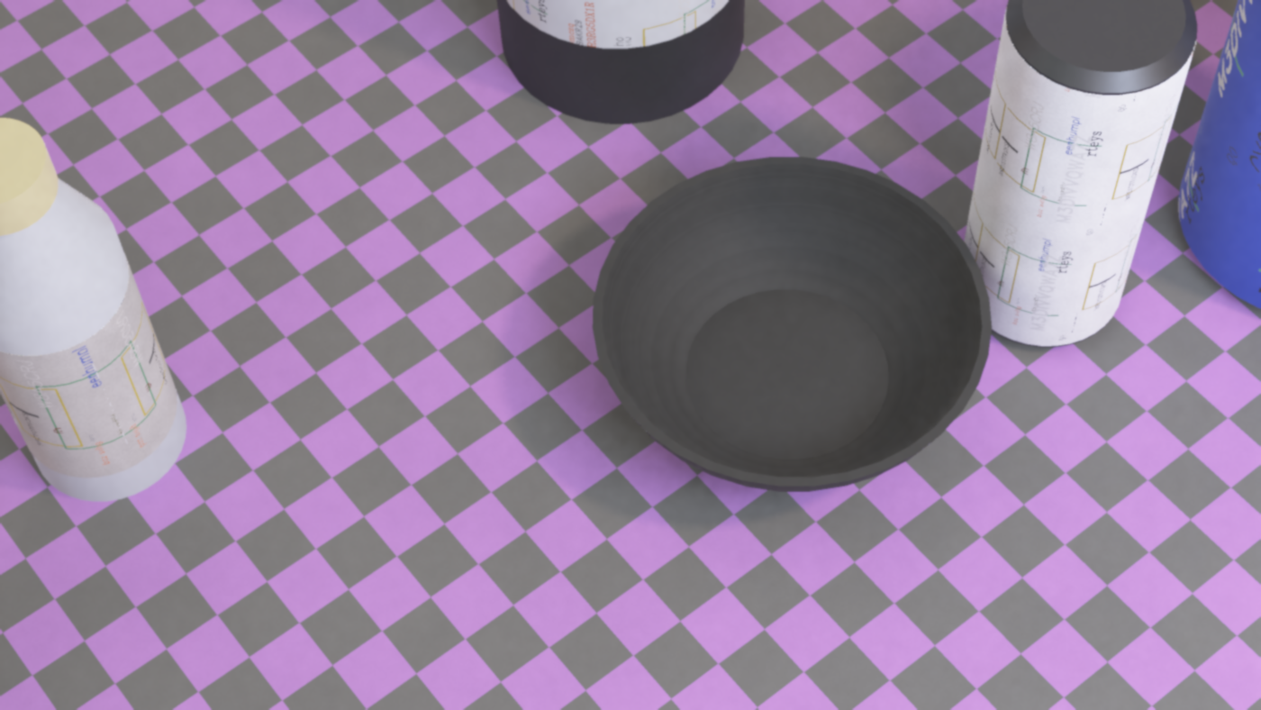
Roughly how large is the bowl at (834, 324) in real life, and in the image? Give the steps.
True size ≈ 12.2 cm
Opposite edges: (593, 324), (991, 324)
Size in pixels = 991 - 593 = 398 px
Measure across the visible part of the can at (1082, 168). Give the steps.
True size ≈ 5.1 cm
Opposite edges: (981, 150), (1154, 181)
Size in pixels = √((1154 - 981)² + (181 - 150)²) = 176 px
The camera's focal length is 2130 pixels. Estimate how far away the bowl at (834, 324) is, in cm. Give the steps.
Distance from the camera = focal length · true size / size in pixels = 2130 · 12.2 / 398 = 65.3 cm
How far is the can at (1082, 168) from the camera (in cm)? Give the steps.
Distance from the camera = focal length · true size / size in pixels = 2130 · 5.1 / 176 = 61.7 cm
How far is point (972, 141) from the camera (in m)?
0.74
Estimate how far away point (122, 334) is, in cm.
61.5
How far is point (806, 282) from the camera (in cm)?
70.1
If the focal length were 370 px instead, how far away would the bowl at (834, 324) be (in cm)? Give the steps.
Distance from the camera = focal length · true size / size in pixels = 370 · 12.2 / 398 = 11.3 cm
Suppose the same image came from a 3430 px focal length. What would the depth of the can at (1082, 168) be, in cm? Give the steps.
Distance from the camera = focal length · true size / size in pixels = 3430 · 5.1 / 176 = 99.4 cm
